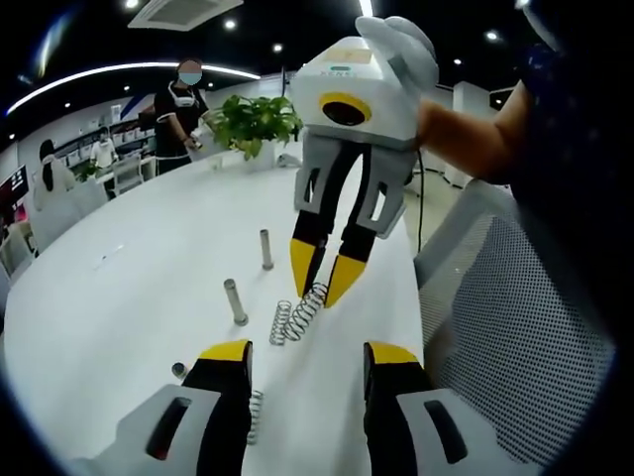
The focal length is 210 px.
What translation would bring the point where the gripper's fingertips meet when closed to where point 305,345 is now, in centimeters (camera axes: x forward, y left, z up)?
(7.6, 1.2, -4.1)

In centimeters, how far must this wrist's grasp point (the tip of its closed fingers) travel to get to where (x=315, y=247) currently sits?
6.7

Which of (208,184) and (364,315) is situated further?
(208,184)

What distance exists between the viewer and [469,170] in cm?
21.6

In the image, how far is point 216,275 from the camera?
0.27 metres

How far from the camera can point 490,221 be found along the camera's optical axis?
18.9 centimetres

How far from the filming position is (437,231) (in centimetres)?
28.4

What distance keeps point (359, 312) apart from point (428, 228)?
2.38 metres

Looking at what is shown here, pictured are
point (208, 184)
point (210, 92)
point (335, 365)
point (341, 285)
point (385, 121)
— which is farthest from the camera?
point (210, 92)

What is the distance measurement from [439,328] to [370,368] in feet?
0.64

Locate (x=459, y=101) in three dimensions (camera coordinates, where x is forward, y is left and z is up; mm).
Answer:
(2859, -3109, 3073)

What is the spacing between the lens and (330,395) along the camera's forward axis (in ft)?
0.48

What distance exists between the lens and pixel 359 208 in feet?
0.46

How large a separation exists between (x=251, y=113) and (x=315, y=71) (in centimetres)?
73.6

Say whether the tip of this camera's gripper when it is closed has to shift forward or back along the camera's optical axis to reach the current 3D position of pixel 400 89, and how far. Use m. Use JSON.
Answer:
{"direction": "back", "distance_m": 0.042}

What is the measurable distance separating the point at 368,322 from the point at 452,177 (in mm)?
4768

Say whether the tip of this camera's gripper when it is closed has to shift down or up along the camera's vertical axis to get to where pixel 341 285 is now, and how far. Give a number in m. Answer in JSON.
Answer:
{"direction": "up", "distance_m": 0.030}

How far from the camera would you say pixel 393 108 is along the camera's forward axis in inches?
3.21

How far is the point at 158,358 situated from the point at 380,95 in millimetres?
284

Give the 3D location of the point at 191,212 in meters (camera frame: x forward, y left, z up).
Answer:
(0.452, 0.303, 0.081)

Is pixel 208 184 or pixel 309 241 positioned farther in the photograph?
pixel 208 184

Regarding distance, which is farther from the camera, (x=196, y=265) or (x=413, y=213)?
(x=413, y=213)

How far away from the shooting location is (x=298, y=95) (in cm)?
9.2

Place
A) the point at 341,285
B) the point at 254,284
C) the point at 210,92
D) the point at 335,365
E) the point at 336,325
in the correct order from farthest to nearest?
1. the point at 210,92
2. the point at 254,284
3. the point at 336,325
4. the point at 335,365
5. the point at 341,285

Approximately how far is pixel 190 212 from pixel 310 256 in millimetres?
435

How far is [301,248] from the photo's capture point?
0.504 ft

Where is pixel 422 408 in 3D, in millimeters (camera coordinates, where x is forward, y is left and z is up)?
(46, -36, -54)
